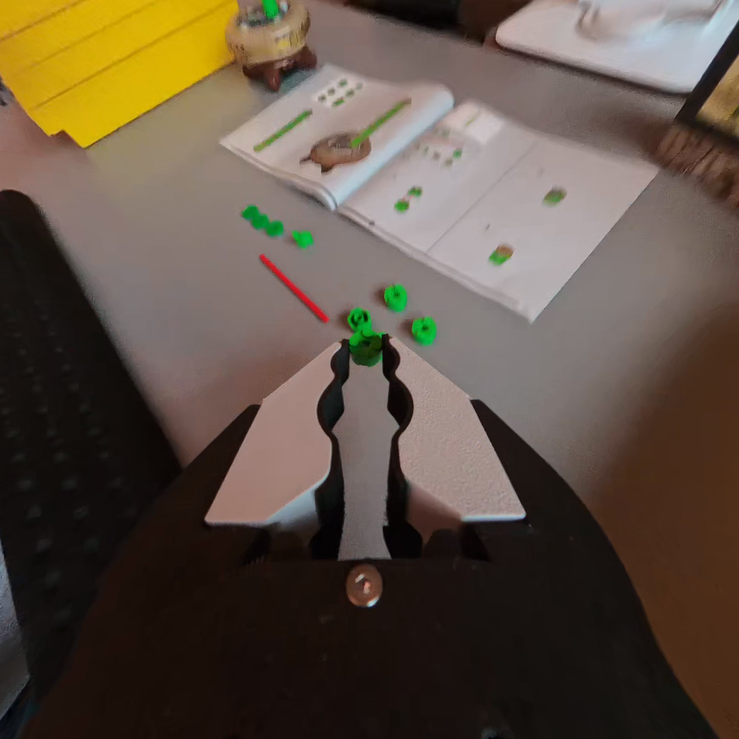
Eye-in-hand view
**Question:** Work out how far pixel (129, 505) is from the camera's viewpoint.
A. 7 inches
B. 5 inches
C. 10 inches
D. 3 inches
**Answer:** A

**Question:** Tell me how far it is between pixel (273, 4) and pixel (391, 133).
A. 6 inches
B. 9 inches
C. 4 inches
**Answer:** B

**Question:** In the actual world, pixel (415, 669) is how far from pixel (240, 681), in inches? Round it.
**Answer:** 1 inch

**Question:** Looking at this photo, is pixel (240, 681) farther from the camera than pixel (458, 304)?
A. Yes
B. No
**Answer:** B

